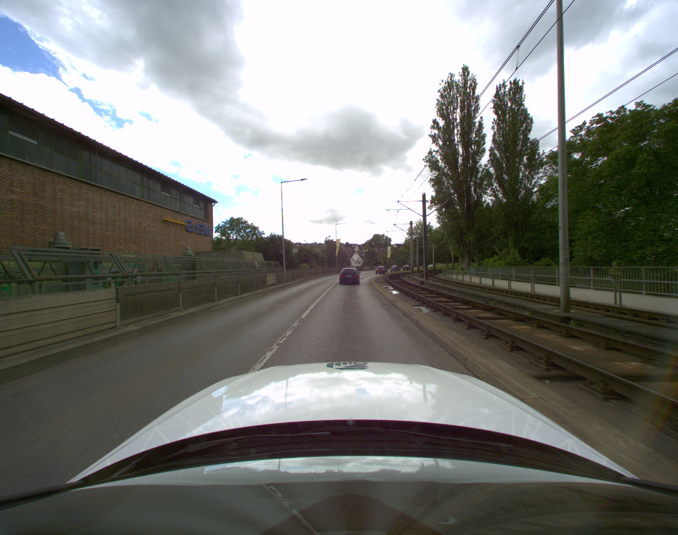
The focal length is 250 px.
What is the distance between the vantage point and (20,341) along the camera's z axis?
3998 mm

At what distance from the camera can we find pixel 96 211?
14827mm

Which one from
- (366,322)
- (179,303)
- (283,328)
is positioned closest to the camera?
(283,328)

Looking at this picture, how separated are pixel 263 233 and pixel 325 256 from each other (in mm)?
14835

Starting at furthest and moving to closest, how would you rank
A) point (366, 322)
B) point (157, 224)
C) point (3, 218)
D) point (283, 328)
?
point (157, 224)
point (3, 218)
point (366, 322)
point (283, 328)

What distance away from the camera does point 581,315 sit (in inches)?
218

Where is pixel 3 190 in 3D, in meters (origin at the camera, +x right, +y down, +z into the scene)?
(-14.49, -3.18, 10.81)

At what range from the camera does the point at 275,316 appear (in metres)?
8.03

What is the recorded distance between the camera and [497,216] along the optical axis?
32.9m

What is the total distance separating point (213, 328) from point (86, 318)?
2.37 meters

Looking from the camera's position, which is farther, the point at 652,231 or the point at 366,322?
the point at 652,231

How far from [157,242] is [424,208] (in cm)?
2090

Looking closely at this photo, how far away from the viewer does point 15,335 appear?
3.95 meters

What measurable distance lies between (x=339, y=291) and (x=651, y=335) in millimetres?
13226

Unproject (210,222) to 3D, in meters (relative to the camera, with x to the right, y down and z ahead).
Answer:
(-14.28, -4.59, 27.23)

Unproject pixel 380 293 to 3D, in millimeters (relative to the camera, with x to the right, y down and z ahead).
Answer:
(2071, 1550, 14433)

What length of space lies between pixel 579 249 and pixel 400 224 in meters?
19.5

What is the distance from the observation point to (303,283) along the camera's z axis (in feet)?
79.6

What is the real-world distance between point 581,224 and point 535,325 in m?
31.0

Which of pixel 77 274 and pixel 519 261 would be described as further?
pixel 519 261

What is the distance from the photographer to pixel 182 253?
22.0 m

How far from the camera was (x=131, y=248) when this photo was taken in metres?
17.1

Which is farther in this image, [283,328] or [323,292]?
[323,292]
